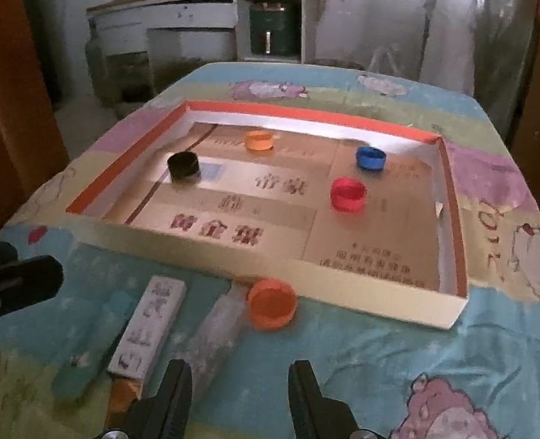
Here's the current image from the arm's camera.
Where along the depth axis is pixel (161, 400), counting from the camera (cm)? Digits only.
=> 8.5
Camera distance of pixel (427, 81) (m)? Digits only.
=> 1.373
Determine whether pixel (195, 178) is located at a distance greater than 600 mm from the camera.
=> no
